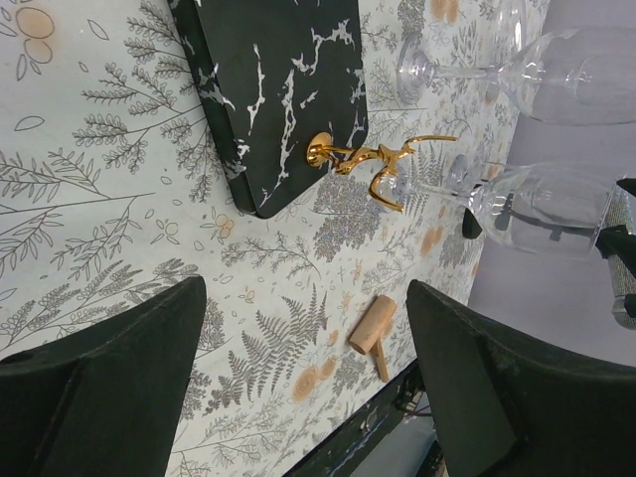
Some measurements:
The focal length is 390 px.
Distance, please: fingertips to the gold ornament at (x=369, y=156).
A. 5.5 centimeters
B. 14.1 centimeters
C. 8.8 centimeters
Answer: B.
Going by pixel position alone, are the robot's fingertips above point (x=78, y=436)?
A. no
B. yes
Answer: B.
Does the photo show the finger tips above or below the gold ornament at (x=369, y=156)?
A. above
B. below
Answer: B.
